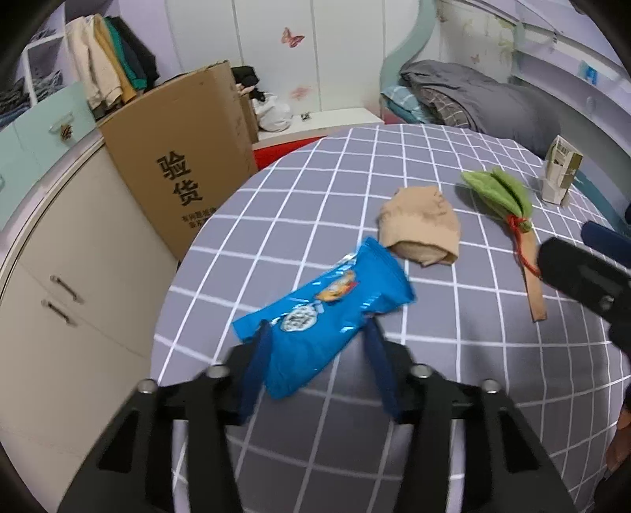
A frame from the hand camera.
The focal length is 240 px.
Input: How far from the camera would you say the surface at x=355, y=435 is? Roughly is fine.
Output: Somewhere near 94 mm.
Input: Would the blue wrapper @ x=323, y=312 be more than 300 mm from the camera in this shot?
Output: no
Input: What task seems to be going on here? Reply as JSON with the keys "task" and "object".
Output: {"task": "picking up or placing an item on a table", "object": "blue snack packet"}
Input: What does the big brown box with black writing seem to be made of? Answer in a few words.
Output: Brown cardboard
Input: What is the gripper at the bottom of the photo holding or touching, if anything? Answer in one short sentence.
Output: Its fingertips are at the near end of the blue packet, but it's not clear whether they are gripping it.
